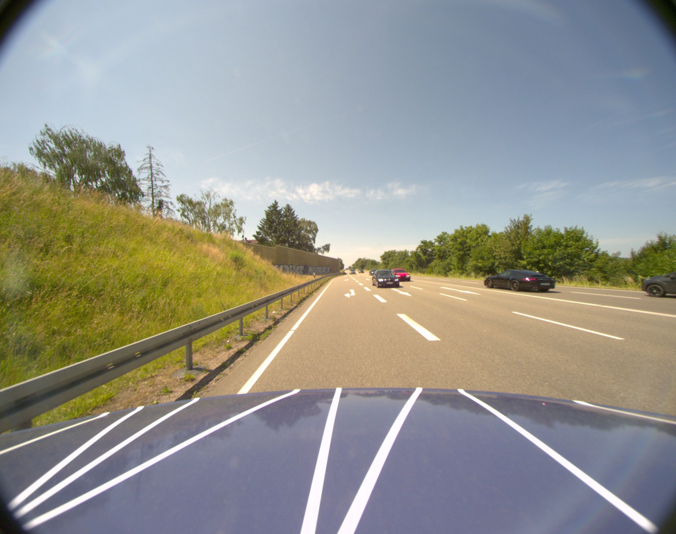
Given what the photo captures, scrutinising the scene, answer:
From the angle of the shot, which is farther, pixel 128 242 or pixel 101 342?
pixel 128 242

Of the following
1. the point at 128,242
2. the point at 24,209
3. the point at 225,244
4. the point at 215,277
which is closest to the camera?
the point at 24,209

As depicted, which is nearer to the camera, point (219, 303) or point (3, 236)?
point (3, 236)

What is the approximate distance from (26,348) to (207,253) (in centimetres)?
1304

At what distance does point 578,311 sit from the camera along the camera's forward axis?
27.1 ft

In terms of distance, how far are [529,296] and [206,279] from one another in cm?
1645

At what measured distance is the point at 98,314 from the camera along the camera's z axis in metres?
5.85

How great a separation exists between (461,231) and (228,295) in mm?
40743

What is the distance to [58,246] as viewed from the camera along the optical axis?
6.80 meters

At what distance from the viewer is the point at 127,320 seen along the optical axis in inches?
240

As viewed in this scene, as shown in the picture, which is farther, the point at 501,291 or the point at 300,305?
the point at 501,291

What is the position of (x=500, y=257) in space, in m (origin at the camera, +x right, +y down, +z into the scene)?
(19.77, -1.53, 29.11)

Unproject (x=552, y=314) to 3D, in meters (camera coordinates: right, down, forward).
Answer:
(7.13, 1.49, 7.94)

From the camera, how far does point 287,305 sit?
1133 cm

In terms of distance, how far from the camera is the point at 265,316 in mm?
7715

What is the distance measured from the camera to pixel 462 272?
40.2 meters

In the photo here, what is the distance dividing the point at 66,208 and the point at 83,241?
204 cm

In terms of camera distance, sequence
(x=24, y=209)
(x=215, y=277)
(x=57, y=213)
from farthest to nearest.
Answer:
(x=215, y=277)
(x=57, y=213)
(x=24, y=209)

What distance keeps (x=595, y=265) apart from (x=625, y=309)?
1766 cm

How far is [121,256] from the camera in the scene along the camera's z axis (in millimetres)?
8622

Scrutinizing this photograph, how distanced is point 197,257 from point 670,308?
20970 mm

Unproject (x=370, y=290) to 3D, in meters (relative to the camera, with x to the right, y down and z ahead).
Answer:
(2.38, 1.56, 18.22)

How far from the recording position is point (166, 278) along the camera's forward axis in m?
9.15
